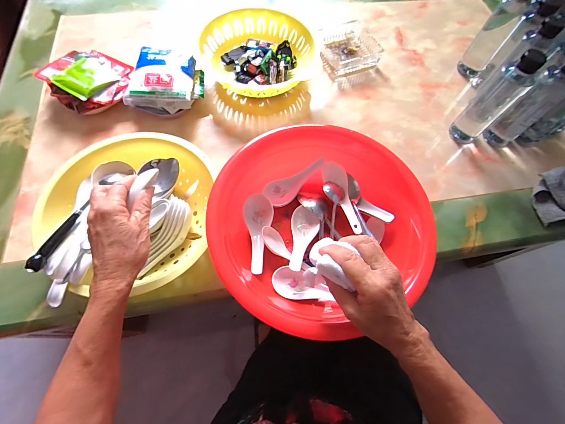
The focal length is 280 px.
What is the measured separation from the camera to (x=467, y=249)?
1.517 feet

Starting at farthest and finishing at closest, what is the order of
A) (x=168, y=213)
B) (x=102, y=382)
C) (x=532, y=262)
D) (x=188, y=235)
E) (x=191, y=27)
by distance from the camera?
1. (x=532, y=262)
2. (x=191, y=27)
3. (x=188, y=235)
4. (x=168, y=213)
5. (x=102, y=382)

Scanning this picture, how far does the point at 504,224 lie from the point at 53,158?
0.815m

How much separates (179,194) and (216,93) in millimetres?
244

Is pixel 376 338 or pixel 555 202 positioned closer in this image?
pixel 376 338

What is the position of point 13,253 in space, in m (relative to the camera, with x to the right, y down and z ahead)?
(-0.413, 0.063, 0.427)

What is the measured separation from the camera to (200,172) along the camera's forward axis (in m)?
0.457

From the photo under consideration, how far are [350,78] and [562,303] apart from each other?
1.133 metres

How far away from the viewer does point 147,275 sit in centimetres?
39.8

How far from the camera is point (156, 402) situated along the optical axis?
74.8 centimetres

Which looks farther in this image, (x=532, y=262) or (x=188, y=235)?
(x=532, y=262)

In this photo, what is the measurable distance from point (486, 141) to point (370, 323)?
19.68 inches

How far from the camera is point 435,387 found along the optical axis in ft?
0.927

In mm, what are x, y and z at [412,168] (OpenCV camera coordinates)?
(248, -83, 530)

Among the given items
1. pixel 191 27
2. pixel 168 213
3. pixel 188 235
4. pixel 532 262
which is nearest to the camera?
pixel 168 213

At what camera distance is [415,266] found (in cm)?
36.5

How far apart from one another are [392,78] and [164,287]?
62.3 centimetres

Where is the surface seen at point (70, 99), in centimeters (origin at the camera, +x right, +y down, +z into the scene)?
(-38.8, -20.5, 50.8)

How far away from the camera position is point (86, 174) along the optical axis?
0.430 metres

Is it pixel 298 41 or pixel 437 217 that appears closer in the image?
pixel 437 217

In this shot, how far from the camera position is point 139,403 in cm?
72.3

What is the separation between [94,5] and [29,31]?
157 mm

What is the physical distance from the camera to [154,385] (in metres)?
0.758
